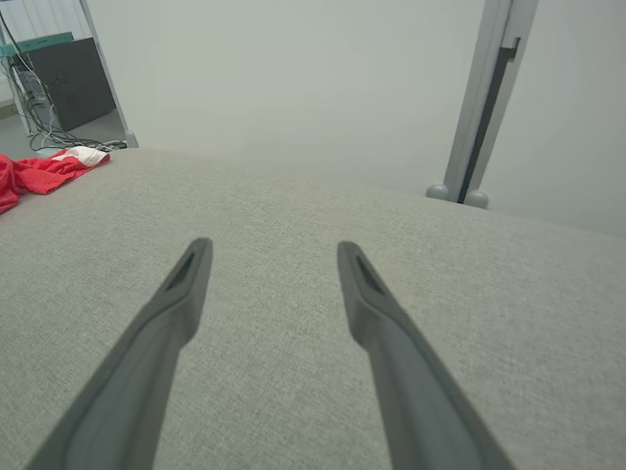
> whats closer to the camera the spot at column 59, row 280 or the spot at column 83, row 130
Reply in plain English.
Looks like the spot at column 59, row 280.
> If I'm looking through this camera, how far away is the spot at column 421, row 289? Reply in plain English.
I'd estimate 25.9 centimetres.
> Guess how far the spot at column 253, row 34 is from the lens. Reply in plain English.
Roughly 64.3 centimetres from the viewpoint.
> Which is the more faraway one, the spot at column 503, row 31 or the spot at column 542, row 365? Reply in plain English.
The farther one is the spot at column 503, row 31.
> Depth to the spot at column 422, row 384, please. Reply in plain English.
The spot at column 422, row 384 sits about 6.6 centimetres away.
